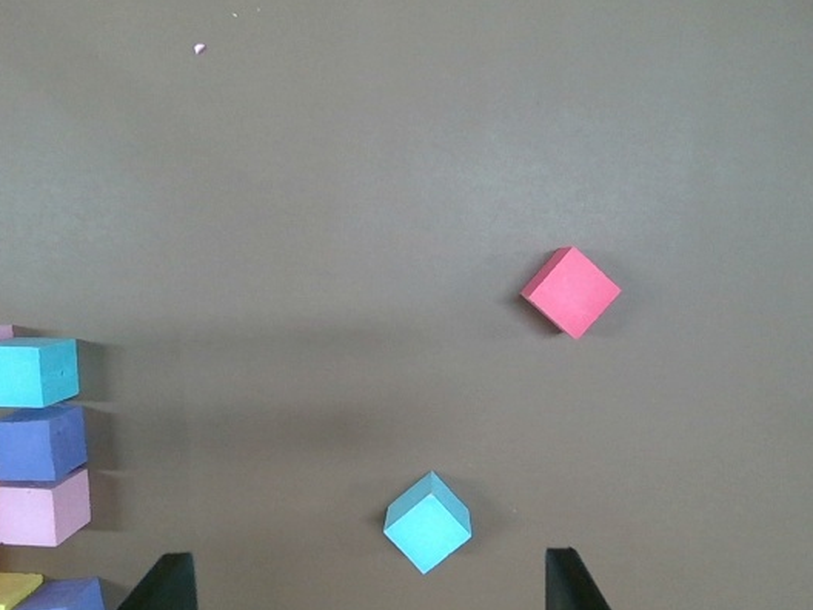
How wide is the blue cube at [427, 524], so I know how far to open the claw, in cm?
Looks like 7.6 centimeters.

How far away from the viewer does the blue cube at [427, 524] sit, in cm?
56.3 centimeters or so.

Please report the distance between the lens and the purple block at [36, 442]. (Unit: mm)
Approximately 562 millimeters.

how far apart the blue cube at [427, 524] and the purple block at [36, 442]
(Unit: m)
It comes to 0.379 meters.

